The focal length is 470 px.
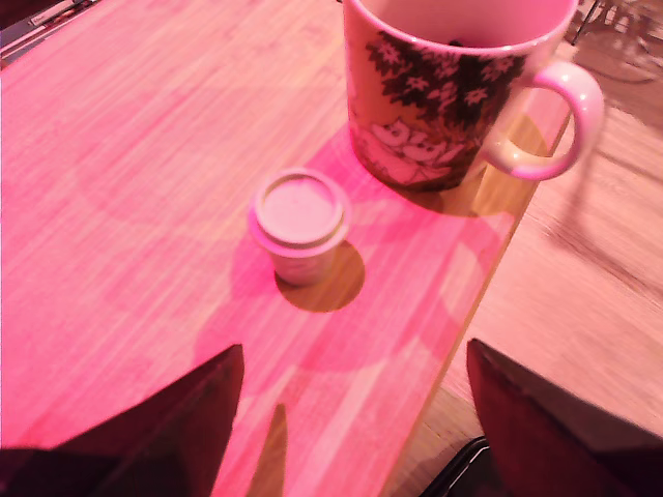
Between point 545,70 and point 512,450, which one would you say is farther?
point 545,70

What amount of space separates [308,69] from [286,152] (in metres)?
0.059

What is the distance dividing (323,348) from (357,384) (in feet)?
0.062

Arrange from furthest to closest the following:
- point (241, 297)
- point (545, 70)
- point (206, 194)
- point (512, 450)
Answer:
point (206, 194), point (241, 297), point (545, 70), point (512, 450)

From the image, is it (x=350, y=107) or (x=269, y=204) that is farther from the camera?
(x=350, y=107)

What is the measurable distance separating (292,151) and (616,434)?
0.598ft

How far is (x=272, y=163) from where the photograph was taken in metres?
0.224

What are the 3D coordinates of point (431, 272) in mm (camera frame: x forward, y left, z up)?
(198, -41, -9)

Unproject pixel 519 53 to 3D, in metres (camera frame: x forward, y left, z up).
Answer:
(0.149, -0.058, 0.063)

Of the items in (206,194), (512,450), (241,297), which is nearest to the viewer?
(512,450)

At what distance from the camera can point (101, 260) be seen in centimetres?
19.6

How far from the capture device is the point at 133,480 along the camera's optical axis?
0.247ft

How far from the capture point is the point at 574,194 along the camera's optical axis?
3.699ft

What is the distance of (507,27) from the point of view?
20.0 centimetres

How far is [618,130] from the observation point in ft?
4.038

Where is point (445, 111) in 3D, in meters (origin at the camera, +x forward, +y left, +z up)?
(0.168, -0.040, 0.051)

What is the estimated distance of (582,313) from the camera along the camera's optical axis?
0.981 meters

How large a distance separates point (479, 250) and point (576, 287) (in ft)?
3.049

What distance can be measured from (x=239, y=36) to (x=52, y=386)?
0.203 metres

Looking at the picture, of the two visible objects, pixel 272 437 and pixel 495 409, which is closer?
pixel 495 409

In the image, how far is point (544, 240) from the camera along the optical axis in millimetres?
1062

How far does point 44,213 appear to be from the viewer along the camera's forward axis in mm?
206

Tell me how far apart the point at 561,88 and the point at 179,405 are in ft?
0.493
